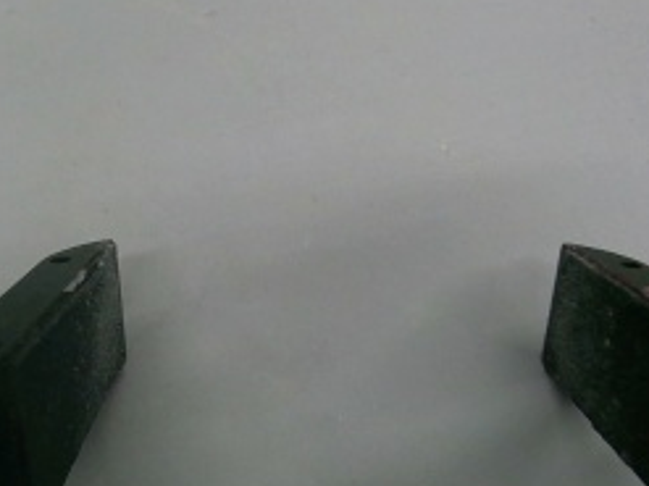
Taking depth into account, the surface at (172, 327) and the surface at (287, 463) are 1.5 in apart.
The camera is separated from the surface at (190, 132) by 5.7 in.
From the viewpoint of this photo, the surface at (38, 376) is 2.6 in away.
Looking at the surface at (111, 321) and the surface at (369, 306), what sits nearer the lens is the surface at (111, 321).
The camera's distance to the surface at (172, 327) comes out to 5.0 in.
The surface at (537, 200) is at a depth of 5.8 in.
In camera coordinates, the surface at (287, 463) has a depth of 4.6 in.
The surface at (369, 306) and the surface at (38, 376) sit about 3.1 in from each other.
